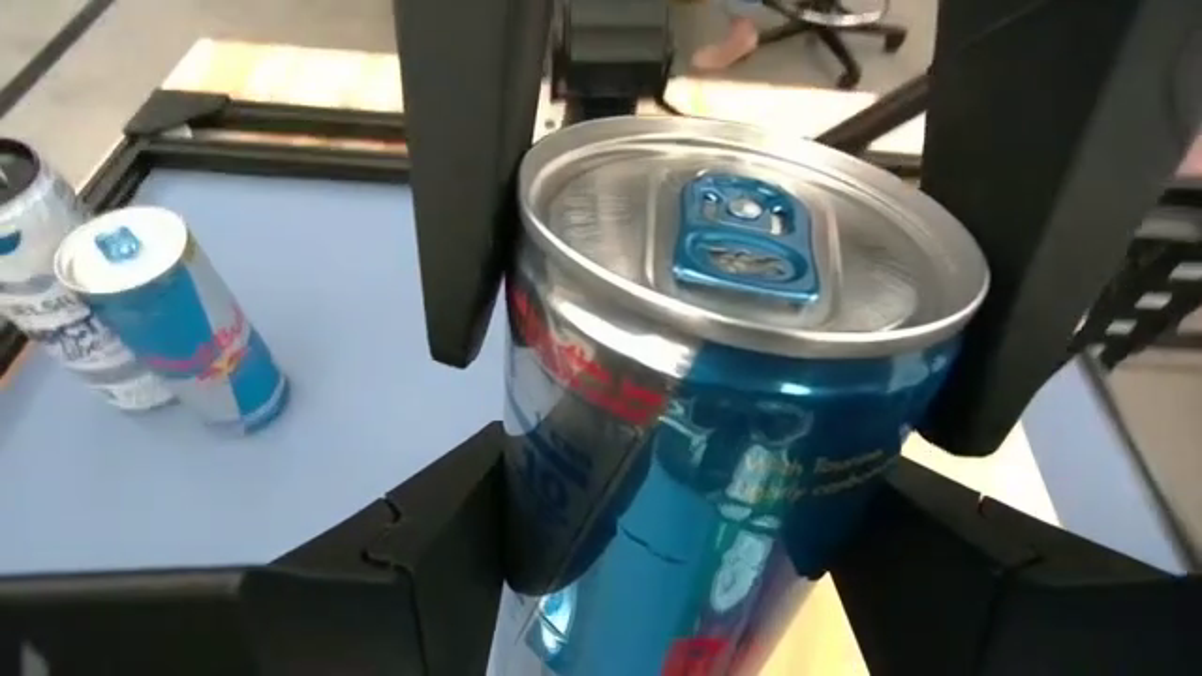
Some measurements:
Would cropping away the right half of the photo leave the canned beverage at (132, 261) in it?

Yes.

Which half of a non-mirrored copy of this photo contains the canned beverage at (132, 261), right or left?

Left.

